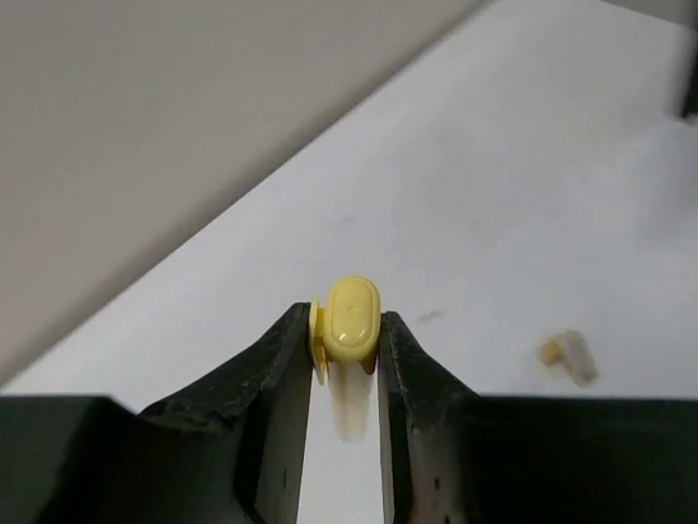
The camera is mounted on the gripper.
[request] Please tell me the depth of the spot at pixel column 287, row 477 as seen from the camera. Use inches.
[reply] 4.2in
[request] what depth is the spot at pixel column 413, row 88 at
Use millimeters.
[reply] 730mm
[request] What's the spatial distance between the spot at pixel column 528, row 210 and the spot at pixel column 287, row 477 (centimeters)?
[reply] 52.7cm
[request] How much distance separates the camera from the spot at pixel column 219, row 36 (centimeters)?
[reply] 53.3cm
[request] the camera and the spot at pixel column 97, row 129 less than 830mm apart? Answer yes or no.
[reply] yes
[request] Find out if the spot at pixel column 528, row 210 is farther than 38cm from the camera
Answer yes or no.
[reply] yes
